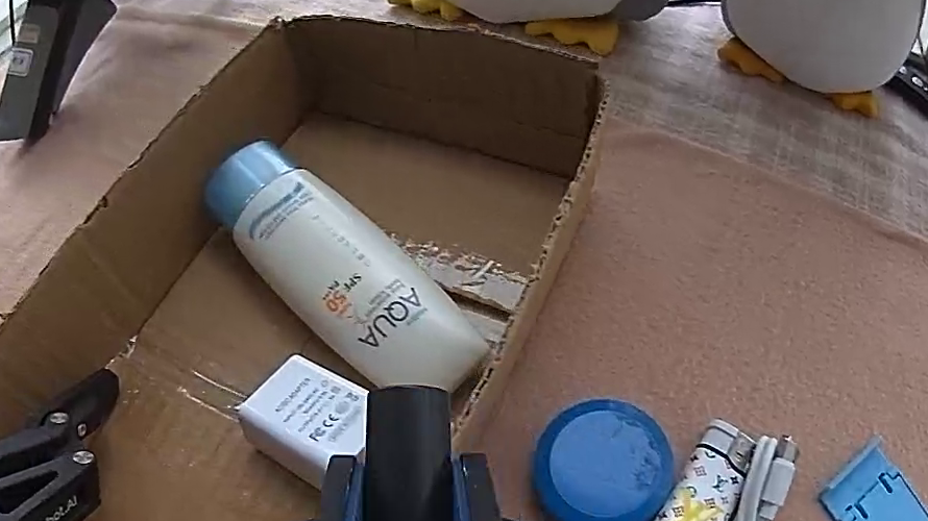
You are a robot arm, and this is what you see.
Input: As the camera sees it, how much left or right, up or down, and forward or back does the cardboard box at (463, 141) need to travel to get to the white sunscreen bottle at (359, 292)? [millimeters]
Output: 45 to the left, then 74 down, then 64 back
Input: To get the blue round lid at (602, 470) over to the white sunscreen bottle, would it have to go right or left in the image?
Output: left
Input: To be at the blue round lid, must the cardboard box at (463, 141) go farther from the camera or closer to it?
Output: closer
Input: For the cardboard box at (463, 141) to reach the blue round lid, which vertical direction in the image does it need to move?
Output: down
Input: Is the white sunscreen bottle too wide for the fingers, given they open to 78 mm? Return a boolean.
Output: false
